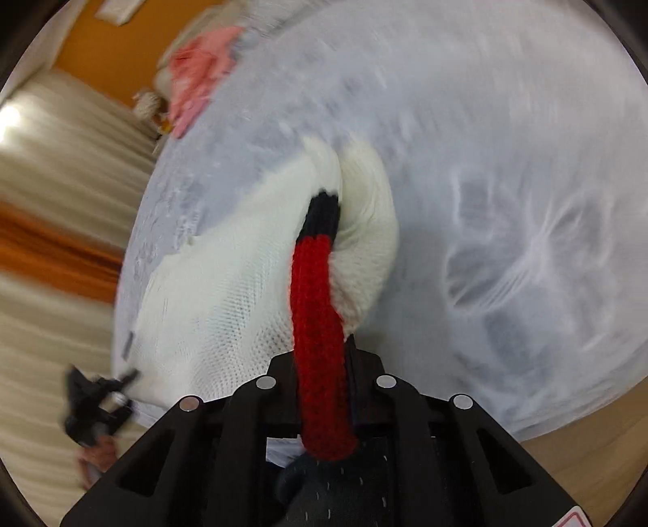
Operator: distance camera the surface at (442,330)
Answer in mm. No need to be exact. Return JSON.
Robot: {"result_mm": 146}
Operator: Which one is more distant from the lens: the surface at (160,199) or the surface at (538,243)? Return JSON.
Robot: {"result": "surface at (160,199)"}
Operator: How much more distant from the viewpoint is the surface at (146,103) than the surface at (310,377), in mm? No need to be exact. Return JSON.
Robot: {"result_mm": 1254}
